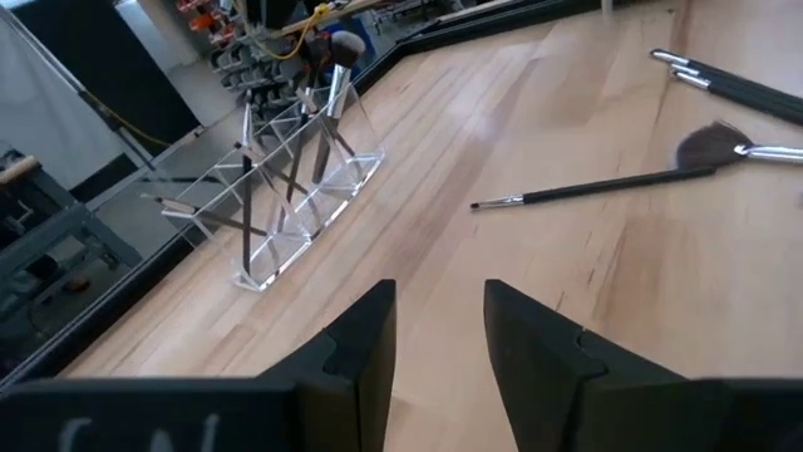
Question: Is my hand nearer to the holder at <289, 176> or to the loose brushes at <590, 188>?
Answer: The closer one is the loose brushes.

